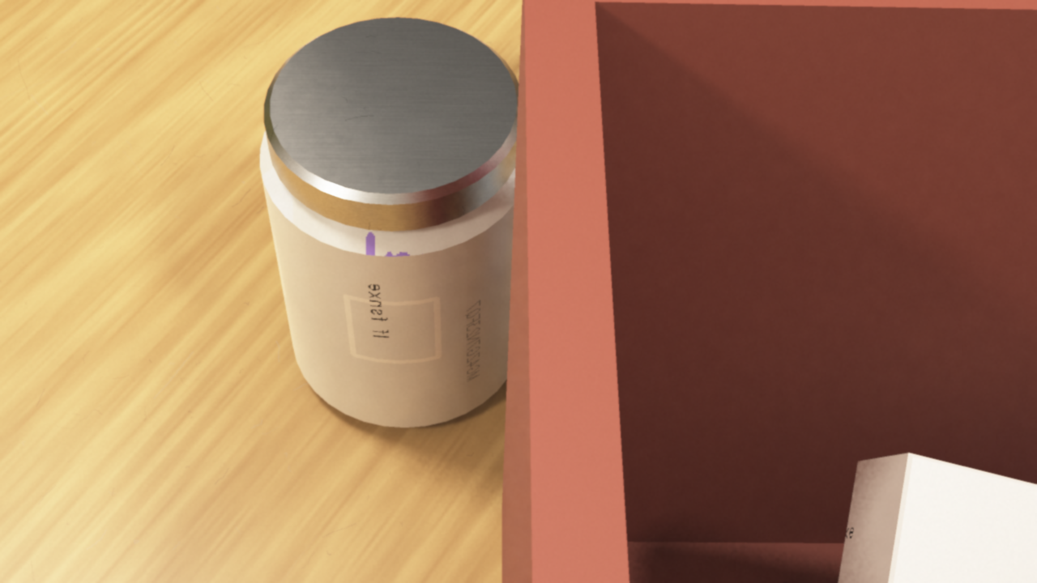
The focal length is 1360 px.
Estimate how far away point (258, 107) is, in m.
0.533
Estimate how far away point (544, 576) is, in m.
0.179
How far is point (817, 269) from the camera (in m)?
0.311
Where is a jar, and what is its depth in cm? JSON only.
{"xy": [394, 216], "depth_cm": 36.0}
